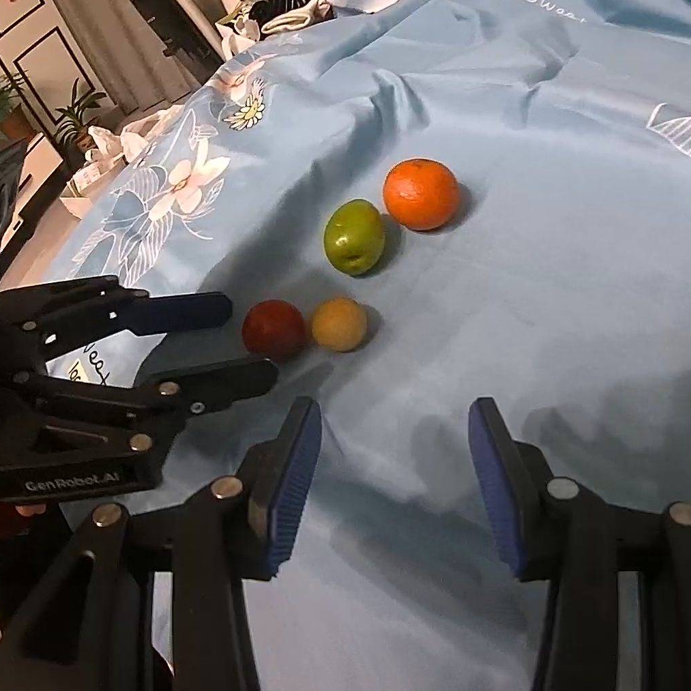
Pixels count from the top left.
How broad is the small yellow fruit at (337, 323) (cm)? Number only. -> 2.7
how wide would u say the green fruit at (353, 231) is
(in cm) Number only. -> 3.6
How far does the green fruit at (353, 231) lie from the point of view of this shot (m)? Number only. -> 0.210
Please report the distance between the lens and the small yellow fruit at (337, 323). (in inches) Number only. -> 7.5
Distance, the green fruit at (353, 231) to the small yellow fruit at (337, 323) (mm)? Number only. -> 50
